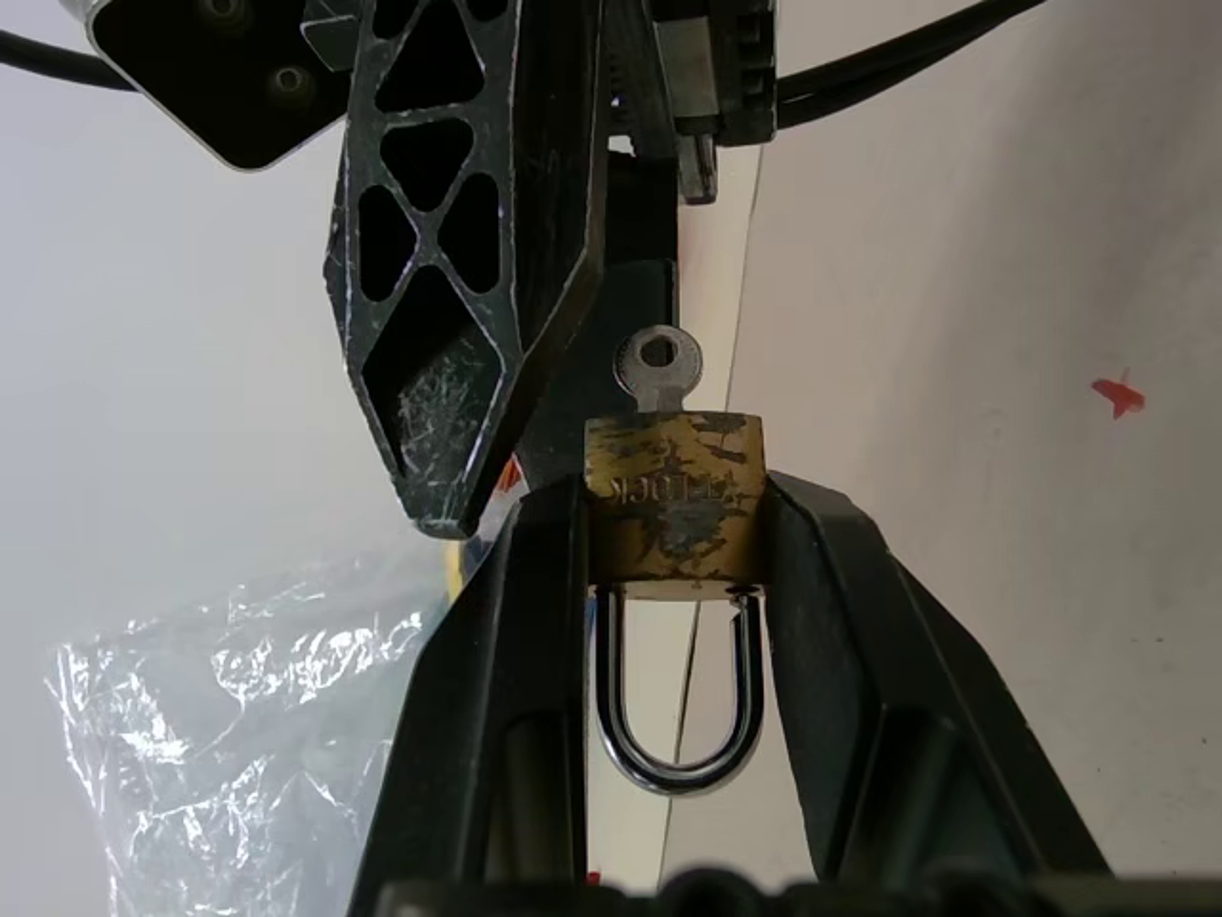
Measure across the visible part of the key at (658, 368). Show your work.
Actual span ≈ 1.2 cm
Endpoints: (615, 368), (701, 368)
Apparent span = 701 - 615 = 86 px
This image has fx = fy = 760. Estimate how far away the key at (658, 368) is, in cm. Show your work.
Depth = focal length * actual span / apparent span = 760 * 1.2 / 86 = 10.6 cm
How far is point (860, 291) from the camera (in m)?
0.296
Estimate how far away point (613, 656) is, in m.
0.090
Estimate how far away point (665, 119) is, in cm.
11.5
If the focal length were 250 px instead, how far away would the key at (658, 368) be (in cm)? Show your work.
Depth = focal length * actual span / apparent span = 250 * 1.2 / 86 = 3.5 cm
